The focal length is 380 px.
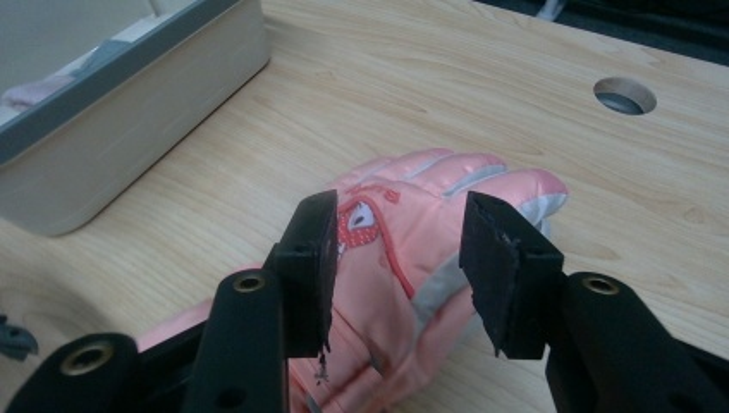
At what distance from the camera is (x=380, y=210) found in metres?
0.160

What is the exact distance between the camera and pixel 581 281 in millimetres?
69

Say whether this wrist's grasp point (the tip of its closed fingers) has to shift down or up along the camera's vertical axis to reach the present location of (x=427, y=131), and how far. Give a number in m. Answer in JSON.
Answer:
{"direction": "up", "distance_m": 0.067}

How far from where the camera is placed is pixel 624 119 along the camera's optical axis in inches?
12.02

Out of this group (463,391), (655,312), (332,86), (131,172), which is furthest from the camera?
(332,86)

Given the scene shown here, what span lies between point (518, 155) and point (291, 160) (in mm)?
175

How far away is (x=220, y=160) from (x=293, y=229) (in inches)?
9.25

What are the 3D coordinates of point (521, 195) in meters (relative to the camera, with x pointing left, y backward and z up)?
(-0.069, -0.164, 0.005)

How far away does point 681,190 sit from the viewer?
265 millimetres

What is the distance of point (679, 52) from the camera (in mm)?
1314

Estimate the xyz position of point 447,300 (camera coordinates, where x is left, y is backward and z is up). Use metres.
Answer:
(-0.033, -0.145, -0.037)

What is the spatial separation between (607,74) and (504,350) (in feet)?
1.168

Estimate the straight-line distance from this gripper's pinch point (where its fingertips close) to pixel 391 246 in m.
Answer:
0.036

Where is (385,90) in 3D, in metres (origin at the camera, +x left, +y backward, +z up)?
(-0.020, -0.335, 0.104)

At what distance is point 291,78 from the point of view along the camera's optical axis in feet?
1.143

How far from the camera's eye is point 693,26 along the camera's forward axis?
1385 millimetres

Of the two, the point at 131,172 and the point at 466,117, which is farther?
the point at 466,117

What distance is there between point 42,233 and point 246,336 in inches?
10.92

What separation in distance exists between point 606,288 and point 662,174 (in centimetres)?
27.3

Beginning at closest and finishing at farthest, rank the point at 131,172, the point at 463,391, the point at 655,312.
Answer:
the point at 463,391, the point at 655,312, the point at 131,172

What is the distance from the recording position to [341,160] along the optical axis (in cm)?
28.9

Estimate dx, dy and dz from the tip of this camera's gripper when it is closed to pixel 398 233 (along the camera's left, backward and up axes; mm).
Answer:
(-5, -39, -4)

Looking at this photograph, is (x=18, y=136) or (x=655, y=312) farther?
(x=655, y=312)

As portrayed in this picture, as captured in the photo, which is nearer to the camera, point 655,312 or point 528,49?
point 655,312

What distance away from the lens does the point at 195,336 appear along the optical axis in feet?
0.217

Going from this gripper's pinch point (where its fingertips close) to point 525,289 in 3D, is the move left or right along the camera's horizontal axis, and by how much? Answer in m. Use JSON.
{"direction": "right", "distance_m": 0.023}

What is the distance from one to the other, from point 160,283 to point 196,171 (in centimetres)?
9.2
